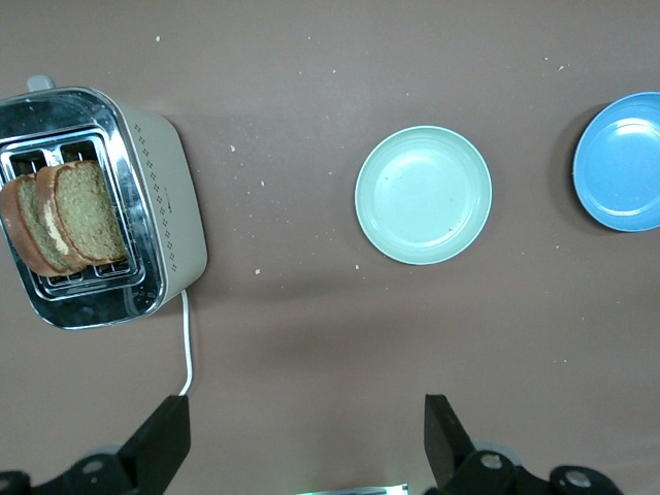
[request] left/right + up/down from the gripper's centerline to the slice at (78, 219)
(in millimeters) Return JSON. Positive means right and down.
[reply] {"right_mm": -239, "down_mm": -74}
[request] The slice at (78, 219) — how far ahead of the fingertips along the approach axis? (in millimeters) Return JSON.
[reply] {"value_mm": 231}
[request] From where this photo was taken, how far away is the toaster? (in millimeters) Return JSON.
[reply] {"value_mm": 393}
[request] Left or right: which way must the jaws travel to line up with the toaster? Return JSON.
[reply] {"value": "left"}
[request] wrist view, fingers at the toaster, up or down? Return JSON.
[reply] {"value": "up"}
